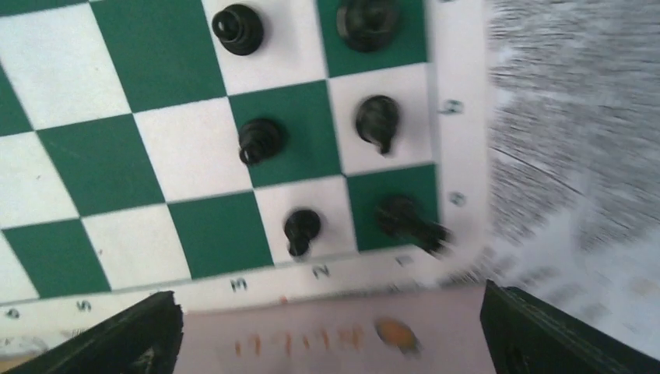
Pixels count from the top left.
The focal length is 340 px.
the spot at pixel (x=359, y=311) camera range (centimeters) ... 14.7
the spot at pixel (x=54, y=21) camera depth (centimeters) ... 11.2
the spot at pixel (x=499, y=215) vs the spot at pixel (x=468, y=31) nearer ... spot at pixel (x=468, y=31)
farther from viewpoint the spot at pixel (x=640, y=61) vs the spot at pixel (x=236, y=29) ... spot at pixel (x=640, y=61)
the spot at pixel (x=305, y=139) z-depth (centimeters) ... 12.8
